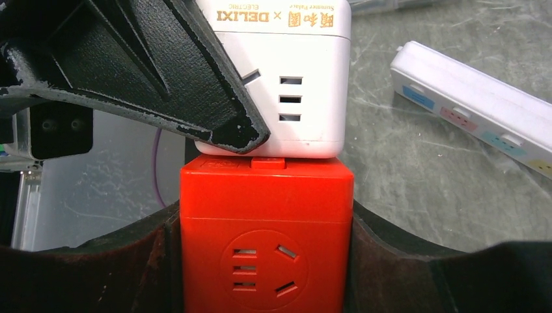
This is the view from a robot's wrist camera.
**Of the point at (218, 132) and the point at (106, 141), which is a longer way from the camera?**
point at (106, 141)

**distance camera the point at (317, 245)
Answer in millimetres. Just the number.**
94

**the depth at the point at (79, 25) (millimetres)? Just the number.**
97

**Is the point at (505, 162) further away from the camera than the point at (326, 34)? Reply YES or NO.**
YES

**Looking at this photo, what's the depth of the point at (380, 51) (millimetres)? Just the number.**
336

**Based on this photo, what's the distance between the point at (326, 34) and the point at (79, 25) (millimetres)? Just the number.**
86

